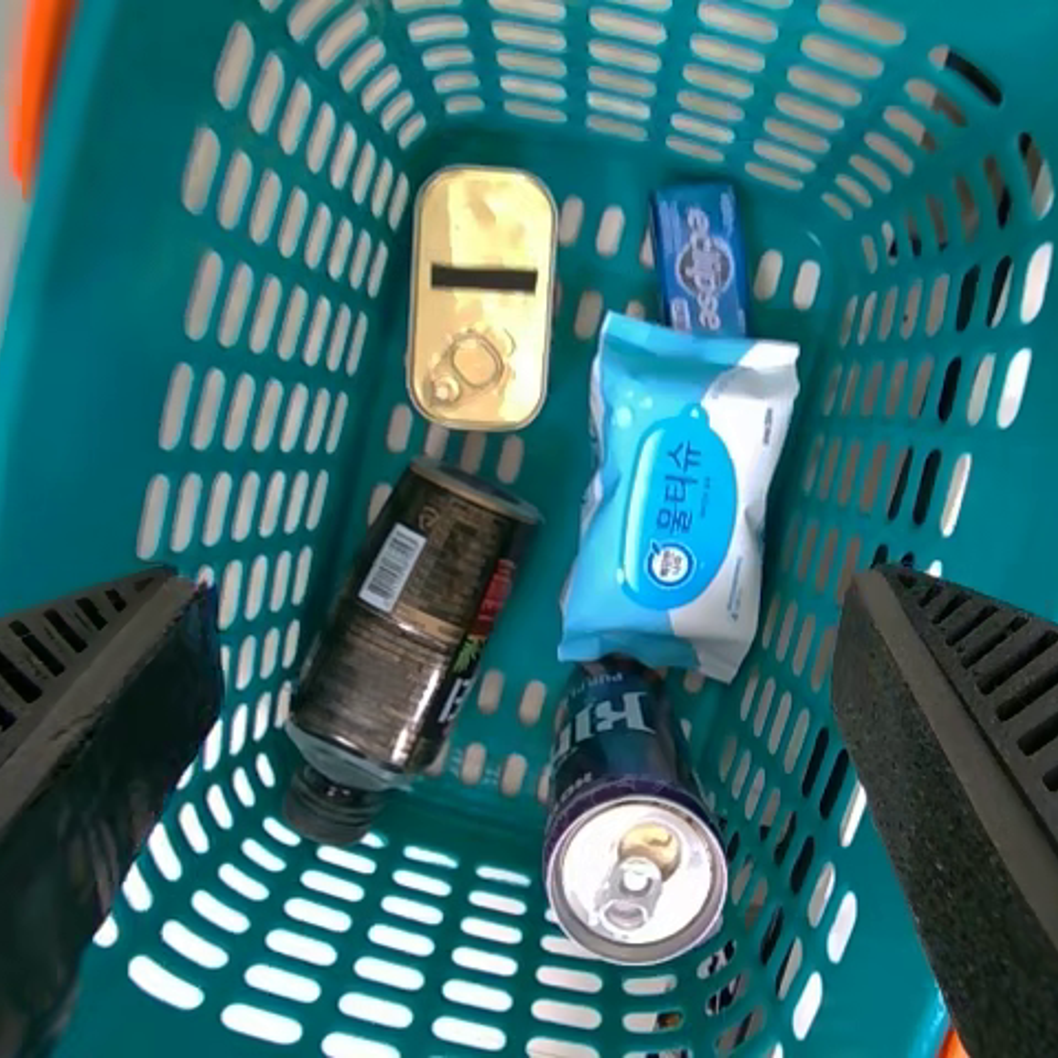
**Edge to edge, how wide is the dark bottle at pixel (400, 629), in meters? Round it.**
0.06 m

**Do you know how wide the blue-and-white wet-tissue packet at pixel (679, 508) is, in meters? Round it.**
0.07 m

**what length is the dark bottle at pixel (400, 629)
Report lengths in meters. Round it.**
0.17 m

